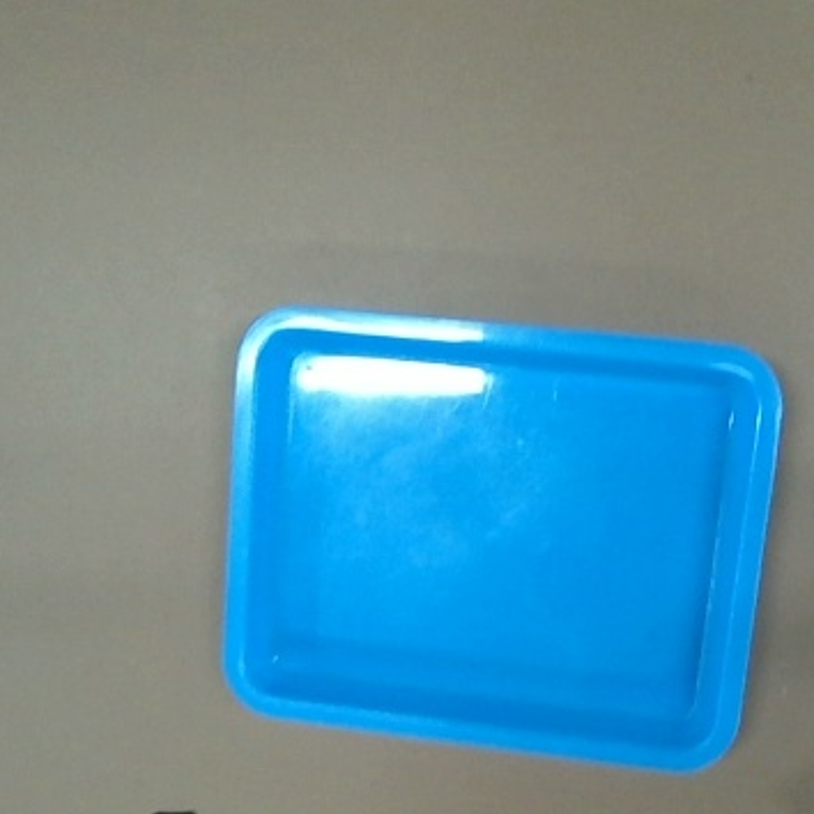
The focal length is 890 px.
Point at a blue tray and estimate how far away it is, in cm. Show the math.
Location: (497, 525)
Edges: (230, 510), (759, 563)
Span in the image = sqrt((759 - 230)**2 + (563 - 510)**2) = 532 px
Actual span ~ 33.1 cm
Distance = focal length * actual span / span in the image = 890 * 33.1 / 532 = 55.4 cm
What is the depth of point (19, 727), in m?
0.626
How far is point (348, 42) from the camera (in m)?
0.540
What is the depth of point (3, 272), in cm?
58.0
